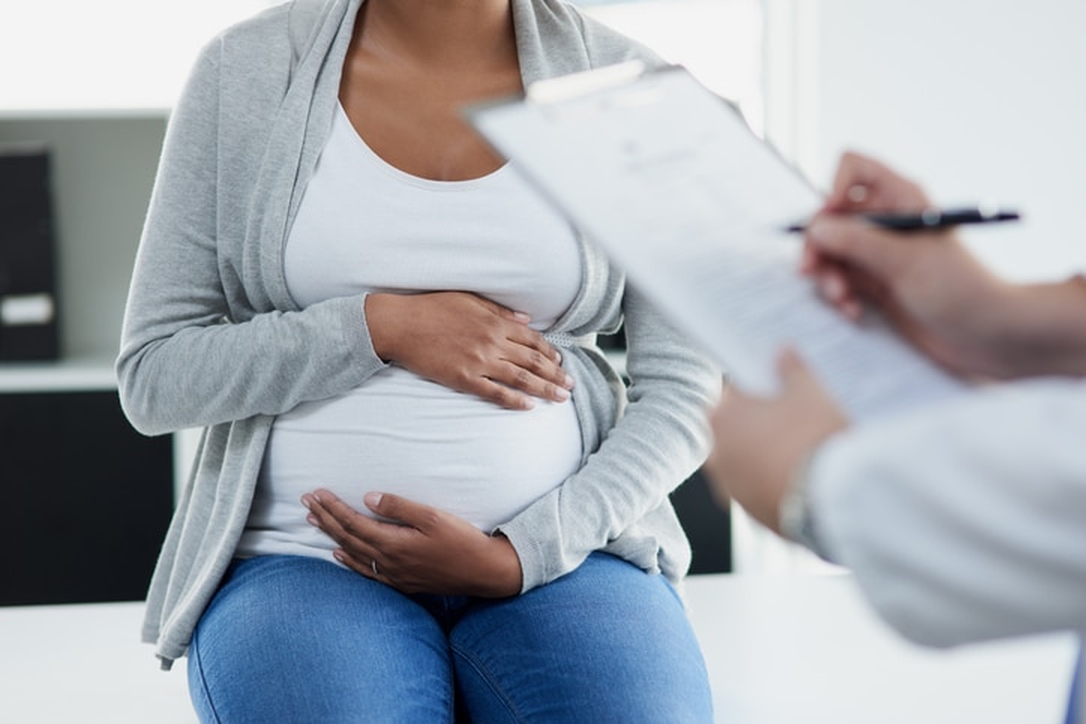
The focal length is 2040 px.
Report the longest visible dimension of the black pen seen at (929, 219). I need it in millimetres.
About 131 millimetres.
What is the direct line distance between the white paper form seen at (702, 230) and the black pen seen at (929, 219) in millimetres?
Around 129 millimetres, point to point.
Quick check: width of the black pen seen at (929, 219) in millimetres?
I'd estimate 10 millimetres.
